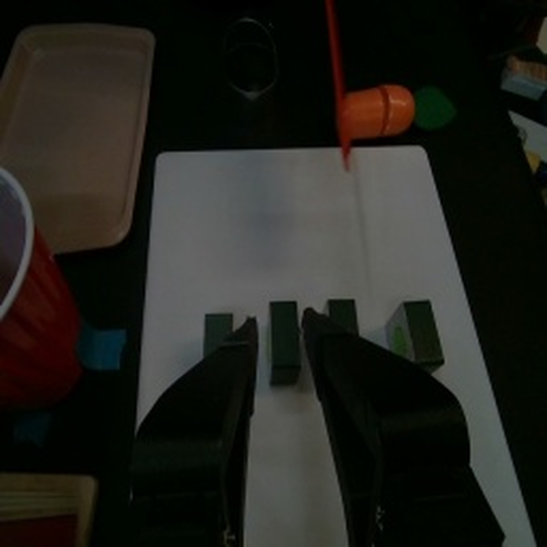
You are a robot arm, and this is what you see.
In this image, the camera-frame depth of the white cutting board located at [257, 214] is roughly 28.3 centimetres.
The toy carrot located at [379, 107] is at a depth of 29.9 centimetres.
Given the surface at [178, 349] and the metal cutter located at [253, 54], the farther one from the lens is the metal cutter located at [253, 54].
